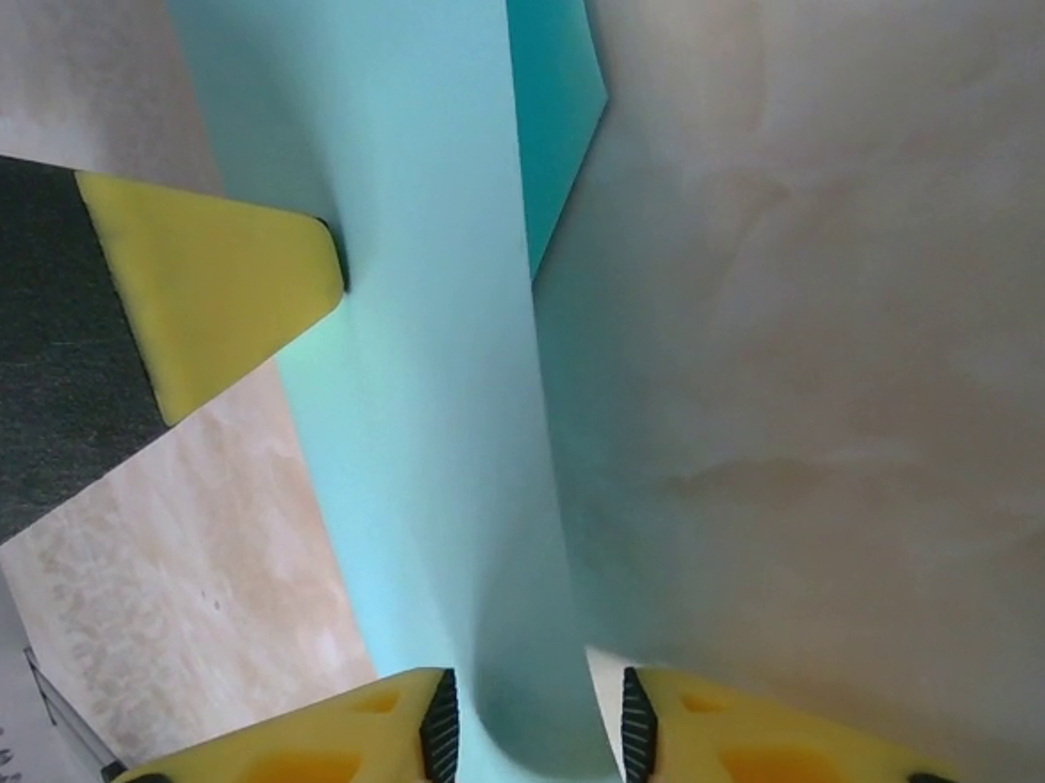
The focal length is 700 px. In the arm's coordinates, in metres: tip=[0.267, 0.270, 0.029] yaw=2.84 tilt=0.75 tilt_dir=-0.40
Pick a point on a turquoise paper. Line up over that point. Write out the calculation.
Turquoise paper: at (364, 115)
Where the gripper would land: (626, 633)
Gap right in the image ~ -0.052 m
Gap up in the image ~ 0.074 m
Image right, in the arm's axes = (cos(yaw), sin(yaw)) = (cos(2.84), sin(2.84)) = (-0.955, 0.297)
Image up, in the arm's axes = (-sin(yaw), cos(yaw)) = (-0.297, -0.955)
Move = gap right * image right + gap up * image up = -0.052 * (-0.955, 0.297) + 0.074 * (-0.297, -0.955) = (0.028, -0.086) m
Target = tip + move = (0.267, 0.270) + (0.028, -0.086) = (0.295, 0.184) m
Distance to move = sqrt(0.028**2 + (-0.086)**2) = 0.090 m
Lined up before moving (within 0.02 m)? 0.090 >= 0.02, so no
